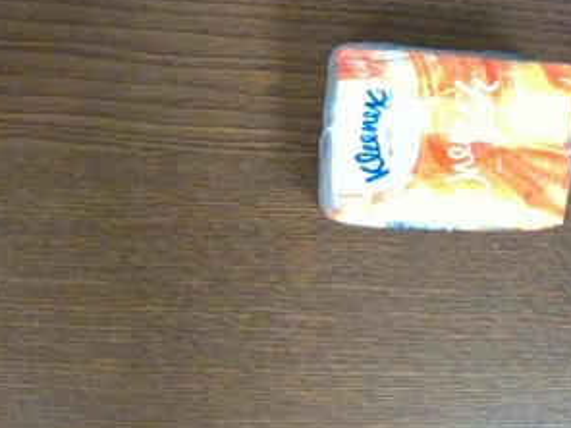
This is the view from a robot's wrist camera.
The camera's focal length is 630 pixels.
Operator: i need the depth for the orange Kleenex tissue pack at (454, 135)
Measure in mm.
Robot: ~189mm
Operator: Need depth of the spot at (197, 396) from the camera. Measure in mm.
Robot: ~214mm
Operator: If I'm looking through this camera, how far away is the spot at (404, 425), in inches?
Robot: ~8.5in
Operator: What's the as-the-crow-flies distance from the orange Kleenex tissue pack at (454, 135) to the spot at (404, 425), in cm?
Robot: ~10.2cm
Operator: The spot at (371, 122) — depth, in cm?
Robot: ~18.9cm
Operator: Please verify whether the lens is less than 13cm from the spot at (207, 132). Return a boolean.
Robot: False
